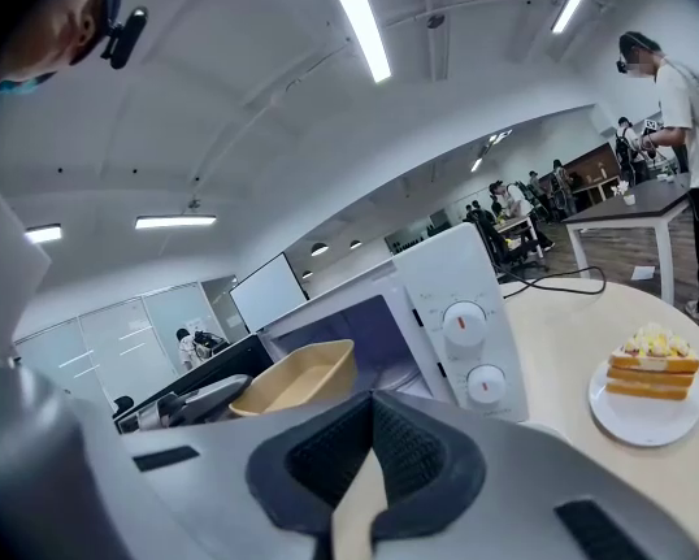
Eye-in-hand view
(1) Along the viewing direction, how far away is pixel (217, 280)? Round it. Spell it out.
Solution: Twelve feet
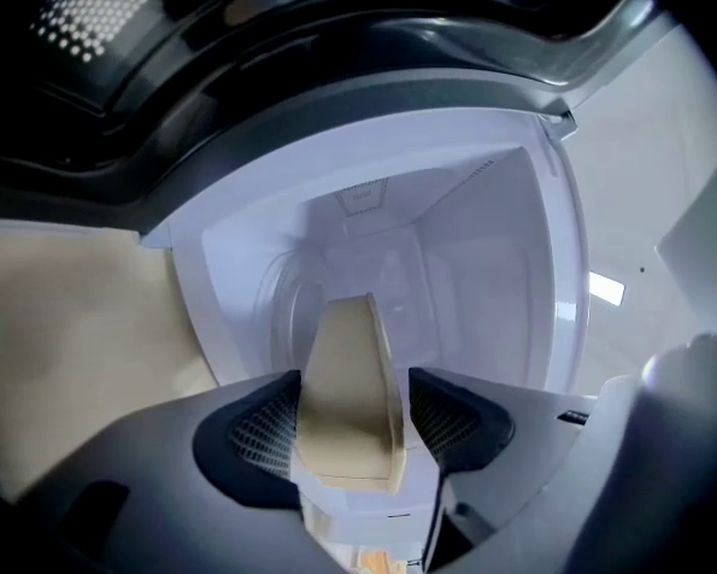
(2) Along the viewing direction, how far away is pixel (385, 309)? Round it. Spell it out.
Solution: One foot
